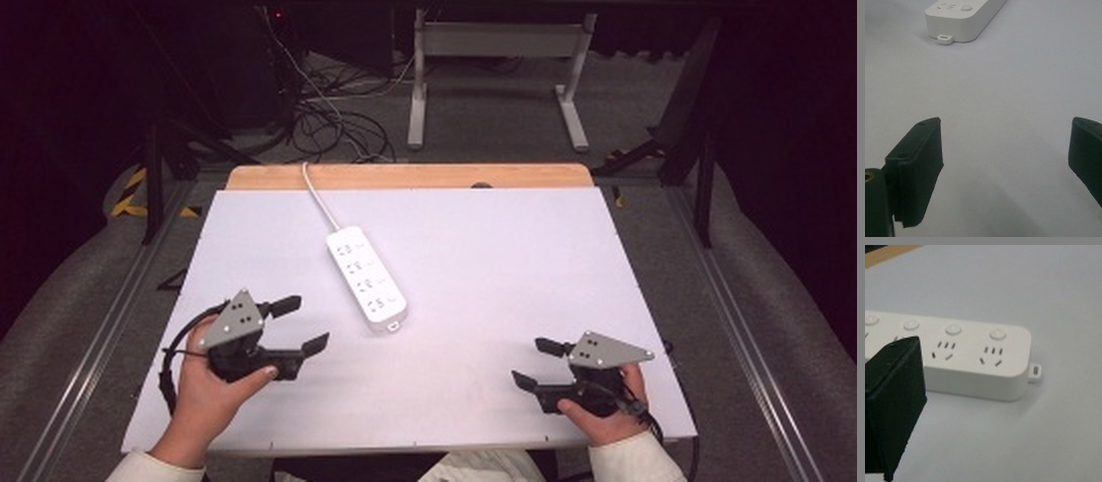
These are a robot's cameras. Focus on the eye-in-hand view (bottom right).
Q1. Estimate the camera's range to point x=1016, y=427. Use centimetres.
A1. 22.4 cm.

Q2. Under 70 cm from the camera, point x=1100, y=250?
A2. Yes.

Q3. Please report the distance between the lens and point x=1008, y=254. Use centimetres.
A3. 45.7 cm.

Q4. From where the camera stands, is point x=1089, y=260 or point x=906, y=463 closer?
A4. Point x=906, y=463.

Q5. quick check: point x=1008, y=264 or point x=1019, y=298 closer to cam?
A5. Point x=1019, y=298.

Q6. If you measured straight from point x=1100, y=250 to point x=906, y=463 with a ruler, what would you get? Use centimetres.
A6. 44.3 cm.

